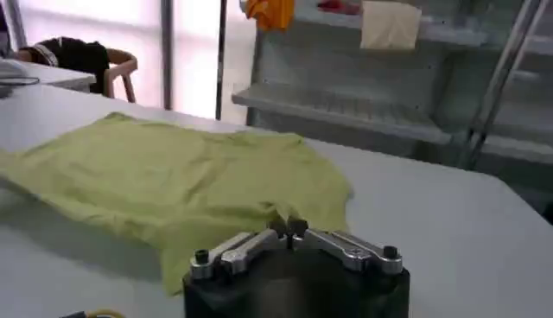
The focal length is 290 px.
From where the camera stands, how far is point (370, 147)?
5.044 feet

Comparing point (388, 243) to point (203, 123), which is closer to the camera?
point (388, 243)

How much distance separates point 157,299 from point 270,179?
25.8cm

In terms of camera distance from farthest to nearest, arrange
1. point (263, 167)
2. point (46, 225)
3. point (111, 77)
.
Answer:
point (111, 77) > point (263, 167) > point (46, 225)

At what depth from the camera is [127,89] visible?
5.449 feet

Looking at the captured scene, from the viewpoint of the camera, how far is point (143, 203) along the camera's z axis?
0.37 m

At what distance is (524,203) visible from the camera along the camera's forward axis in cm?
51.5

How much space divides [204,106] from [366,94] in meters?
1.08

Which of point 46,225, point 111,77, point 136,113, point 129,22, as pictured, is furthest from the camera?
point 129,22

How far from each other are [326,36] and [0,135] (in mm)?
1288

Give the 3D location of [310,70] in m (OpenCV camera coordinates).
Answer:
(0.159, -0.486, 1.479)

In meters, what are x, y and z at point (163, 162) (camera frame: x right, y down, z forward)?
(-0.193, -0.003, 0.474)

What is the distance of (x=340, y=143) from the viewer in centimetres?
156.6

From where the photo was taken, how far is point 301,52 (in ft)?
4.77

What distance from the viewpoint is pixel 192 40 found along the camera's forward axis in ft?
5.93

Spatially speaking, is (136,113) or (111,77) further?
(111,77)

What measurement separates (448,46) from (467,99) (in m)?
0.26

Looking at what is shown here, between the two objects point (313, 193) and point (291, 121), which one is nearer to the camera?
point (313, 193)

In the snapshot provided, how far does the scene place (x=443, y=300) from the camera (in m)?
0.29

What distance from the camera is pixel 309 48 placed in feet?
4.72

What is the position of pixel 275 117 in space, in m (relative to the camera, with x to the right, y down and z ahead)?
(-0.026, -0.264, 1.596)

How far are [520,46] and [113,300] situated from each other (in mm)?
1178

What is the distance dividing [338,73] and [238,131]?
97.7 centimetres
